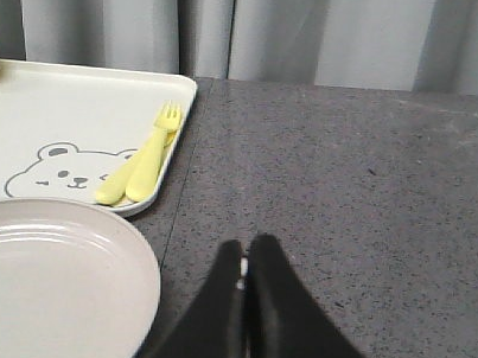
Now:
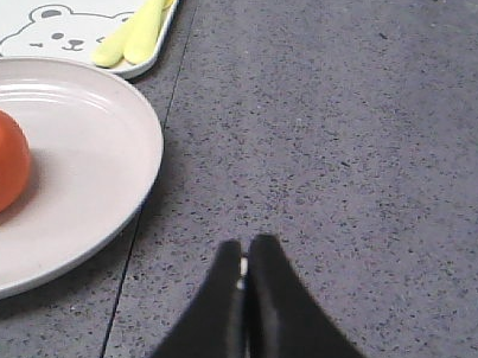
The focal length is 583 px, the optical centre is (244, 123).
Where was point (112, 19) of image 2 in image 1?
[115, 156]
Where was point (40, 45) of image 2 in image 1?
[46, 183]
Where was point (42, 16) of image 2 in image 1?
[49, 154]
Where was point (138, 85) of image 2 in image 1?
[137, 223]
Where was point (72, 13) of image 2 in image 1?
[78, 151]
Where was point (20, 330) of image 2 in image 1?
out of view
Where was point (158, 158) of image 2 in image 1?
[155, 300]
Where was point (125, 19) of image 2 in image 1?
[128, 156]
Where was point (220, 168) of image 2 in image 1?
hidden
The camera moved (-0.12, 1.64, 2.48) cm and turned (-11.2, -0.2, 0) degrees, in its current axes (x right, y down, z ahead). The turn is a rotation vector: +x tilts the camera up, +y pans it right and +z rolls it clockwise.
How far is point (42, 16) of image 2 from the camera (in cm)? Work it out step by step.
Match in image 1: (49, 154)
Lens distortion: small
Corrected for the turn = (49, 154) rotated by (11.2, 0.2, 0) degrees = (50, 39)
Parallax in y = 39 - 16 = 23 px
Pixels from centre = 39 - 123 = -84 px
Depth = (focal length * move down - pixels from centre * move ahead) / parallax = (583 * 1.64 - (-84) * 2.48) / 23 = (956.12 - (-208.32)) / 23 = 1164.44 / 23 = 50.6 cm
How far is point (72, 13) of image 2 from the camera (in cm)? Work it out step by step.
Match in image 1: (78, 151)
Lens distortion: small
Corrected for the turn = (78, 151) rotated by (11.2, 0.2, 0) degrees = (79, 36)
Parallax in y = 36 - 13 = 23 px
Pixels from centre = 36 - 123 = -87 px
Depth = (focal length * move down - pixels from centre * move ahead) / parallax = (583 * 1.64 - (-87) * 2.48) / 23 = (956.12 - (-215.76)) / 23 = 1171.88 / 23 = 51.0 cm
